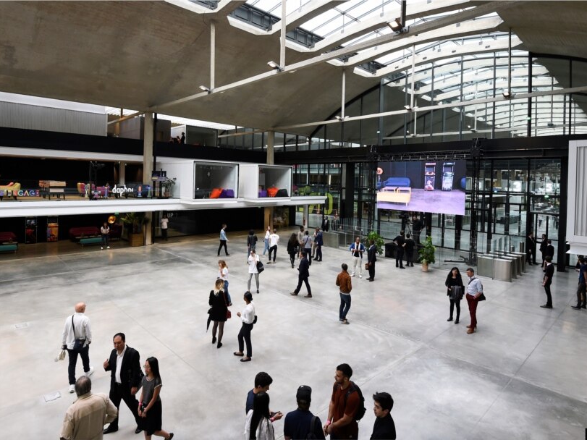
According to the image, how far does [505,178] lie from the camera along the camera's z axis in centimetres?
1832

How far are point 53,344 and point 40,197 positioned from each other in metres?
9.78

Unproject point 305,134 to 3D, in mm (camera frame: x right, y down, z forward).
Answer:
(814, -6135, 28275)

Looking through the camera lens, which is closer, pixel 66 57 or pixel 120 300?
pixel 120 300

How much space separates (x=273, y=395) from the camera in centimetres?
601

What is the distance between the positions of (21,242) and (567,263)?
2555cm

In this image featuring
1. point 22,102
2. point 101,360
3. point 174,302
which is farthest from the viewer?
point 22,102

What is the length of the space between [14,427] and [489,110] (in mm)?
21017

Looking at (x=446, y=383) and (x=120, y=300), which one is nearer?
(x=446, y=383)

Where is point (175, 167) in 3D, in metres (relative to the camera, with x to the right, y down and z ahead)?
(-6.06, -2.69, 20.11)

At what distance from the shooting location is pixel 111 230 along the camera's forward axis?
21.9 metres

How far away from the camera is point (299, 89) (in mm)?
23045

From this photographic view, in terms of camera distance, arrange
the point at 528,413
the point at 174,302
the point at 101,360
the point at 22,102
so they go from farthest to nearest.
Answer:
the point at 22,102, the point at 174,302, the point at 101,360, the point at 528,413

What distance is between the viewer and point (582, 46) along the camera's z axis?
14773 mm

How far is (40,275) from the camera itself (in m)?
13.5

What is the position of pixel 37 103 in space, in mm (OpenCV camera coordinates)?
(-12518, -5721, 19063)

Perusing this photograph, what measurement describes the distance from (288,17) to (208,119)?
31.4 feet

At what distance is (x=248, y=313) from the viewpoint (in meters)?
7.03

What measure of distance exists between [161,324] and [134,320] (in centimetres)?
73

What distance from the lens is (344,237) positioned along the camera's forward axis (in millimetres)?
21408

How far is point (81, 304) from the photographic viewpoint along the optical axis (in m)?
5.98

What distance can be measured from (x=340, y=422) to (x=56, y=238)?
2168cm

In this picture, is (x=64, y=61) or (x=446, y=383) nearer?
(x=446, y=383)
